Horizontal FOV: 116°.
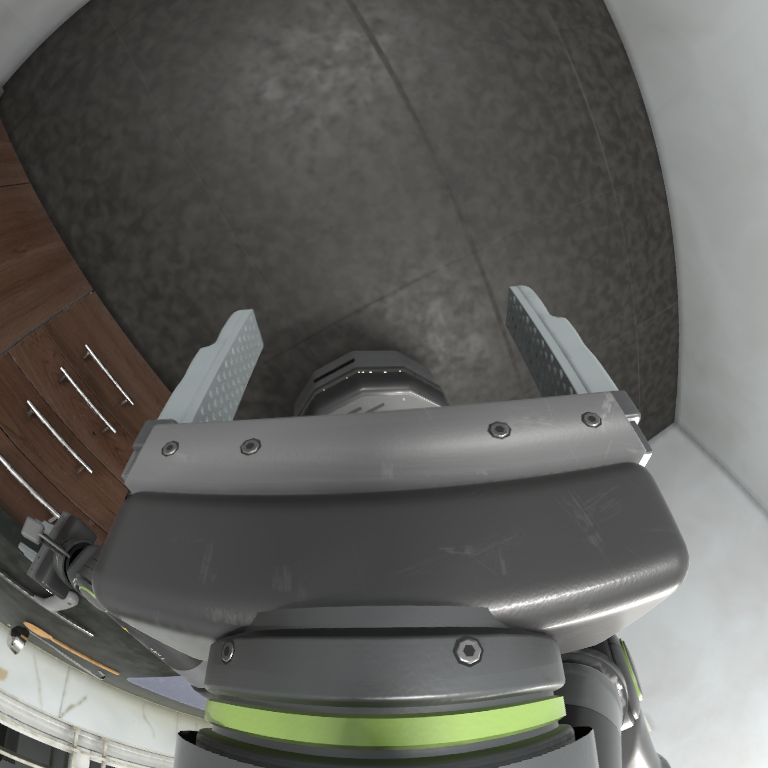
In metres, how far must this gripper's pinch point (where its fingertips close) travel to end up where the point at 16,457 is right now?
0.762

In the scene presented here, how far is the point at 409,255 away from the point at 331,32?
71.6 cm

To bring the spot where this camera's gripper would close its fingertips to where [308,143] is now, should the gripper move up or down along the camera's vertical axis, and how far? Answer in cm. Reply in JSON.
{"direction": "up", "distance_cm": 62.0}

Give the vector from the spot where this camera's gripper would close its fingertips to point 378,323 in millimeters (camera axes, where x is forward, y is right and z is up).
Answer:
(1007, -16, 158)

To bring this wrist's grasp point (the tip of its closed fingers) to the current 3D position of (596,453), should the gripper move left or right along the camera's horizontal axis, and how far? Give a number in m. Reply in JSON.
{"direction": "right", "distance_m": 0.042}

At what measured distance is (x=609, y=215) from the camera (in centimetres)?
109.5

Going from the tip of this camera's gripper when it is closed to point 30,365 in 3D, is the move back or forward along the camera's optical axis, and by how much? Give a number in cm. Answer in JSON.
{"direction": "forward", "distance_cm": 40.3}

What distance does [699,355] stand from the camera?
1.325 metres

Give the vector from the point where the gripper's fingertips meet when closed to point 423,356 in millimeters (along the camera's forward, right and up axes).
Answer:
(1092, 133, 62)

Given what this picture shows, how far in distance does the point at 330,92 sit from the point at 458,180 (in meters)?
0.447

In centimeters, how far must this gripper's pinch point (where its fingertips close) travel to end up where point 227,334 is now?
6.5

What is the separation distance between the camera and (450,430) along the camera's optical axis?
73mm

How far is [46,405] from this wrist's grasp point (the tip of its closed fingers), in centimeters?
83.4

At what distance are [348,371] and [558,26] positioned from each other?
1337mm

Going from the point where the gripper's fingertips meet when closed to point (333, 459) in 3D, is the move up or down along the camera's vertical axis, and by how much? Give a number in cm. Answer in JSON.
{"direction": "down", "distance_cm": 4.4}

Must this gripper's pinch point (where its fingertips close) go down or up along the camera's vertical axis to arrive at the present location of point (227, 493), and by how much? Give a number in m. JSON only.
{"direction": "down", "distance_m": 0.051}

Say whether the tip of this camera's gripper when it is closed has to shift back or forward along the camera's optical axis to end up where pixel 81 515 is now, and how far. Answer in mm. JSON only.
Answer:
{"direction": "forward", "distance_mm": 396}

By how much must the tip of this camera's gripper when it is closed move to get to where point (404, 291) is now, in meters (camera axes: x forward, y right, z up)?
(0.969, 0.064, 0.252)

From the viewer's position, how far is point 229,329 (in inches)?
5.63

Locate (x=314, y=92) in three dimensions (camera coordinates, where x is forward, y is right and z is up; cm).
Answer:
(79.4, -18.7, 78.3)
